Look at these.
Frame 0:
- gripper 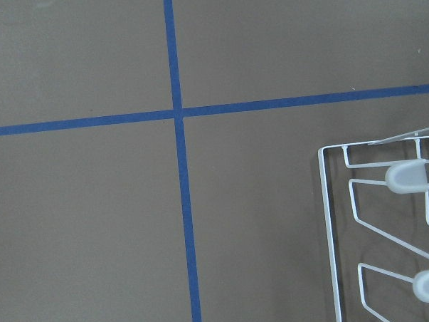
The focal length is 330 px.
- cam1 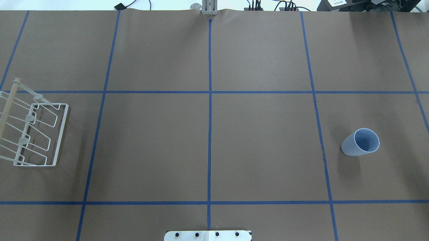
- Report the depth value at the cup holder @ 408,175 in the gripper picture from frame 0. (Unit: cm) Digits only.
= 20.3
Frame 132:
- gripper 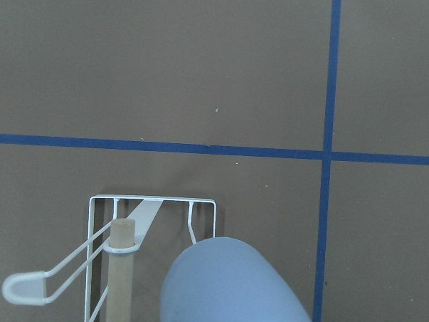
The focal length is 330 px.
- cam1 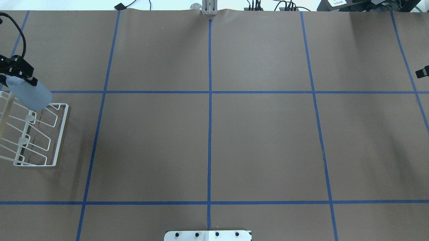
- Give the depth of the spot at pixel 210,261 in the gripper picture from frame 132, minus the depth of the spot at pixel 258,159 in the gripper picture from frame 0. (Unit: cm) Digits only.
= -20.1
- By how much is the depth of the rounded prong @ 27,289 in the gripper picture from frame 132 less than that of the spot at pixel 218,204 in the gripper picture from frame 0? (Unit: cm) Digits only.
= 16.3
